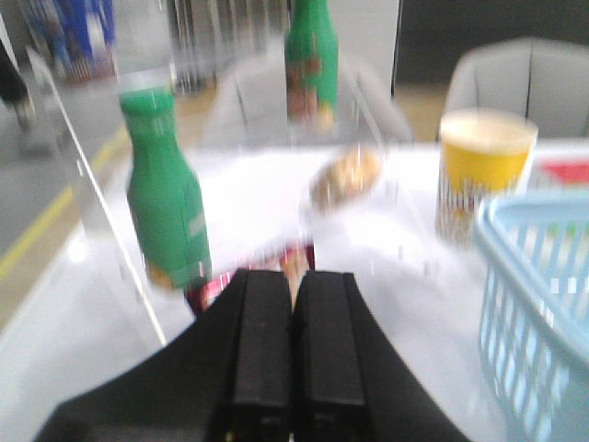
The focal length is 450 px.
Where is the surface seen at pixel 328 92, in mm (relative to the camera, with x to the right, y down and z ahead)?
(40, -130, 545)

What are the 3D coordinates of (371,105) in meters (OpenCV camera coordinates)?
(0.179, -0.224, 1.065)

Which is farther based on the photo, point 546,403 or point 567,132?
point 567,132

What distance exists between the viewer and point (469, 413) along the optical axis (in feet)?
1.444

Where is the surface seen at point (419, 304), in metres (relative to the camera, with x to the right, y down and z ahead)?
(0.156, 0.131, 0.572)

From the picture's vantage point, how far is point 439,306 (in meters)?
0.568

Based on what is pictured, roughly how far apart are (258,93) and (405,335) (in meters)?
0.705

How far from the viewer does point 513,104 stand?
1143 millimetres

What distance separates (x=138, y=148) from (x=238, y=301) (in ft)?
1.006

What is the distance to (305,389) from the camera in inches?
2.89

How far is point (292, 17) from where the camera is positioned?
53.6cm

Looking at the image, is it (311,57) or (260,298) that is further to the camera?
(311,57)

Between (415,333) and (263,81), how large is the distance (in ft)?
2.420

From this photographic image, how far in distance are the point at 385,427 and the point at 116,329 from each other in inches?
21.83

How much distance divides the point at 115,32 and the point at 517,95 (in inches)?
39.46

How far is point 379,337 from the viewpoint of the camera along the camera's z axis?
0.088 meters

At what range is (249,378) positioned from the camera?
0.075m

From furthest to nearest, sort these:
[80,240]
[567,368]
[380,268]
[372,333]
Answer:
[80,240] > [380,268] > [567,368] > [372,333]

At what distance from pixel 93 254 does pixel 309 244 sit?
0.377 meters

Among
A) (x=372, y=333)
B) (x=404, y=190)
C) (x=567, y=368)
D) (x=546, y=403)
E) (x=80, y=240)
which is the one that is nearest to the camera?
(x=372, y=333)

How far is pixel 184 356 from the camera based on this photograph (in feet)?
0.251

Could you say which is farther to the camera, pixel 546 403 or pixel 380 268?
pixel 380 268

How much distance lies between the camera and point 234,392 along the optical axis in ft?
0.237
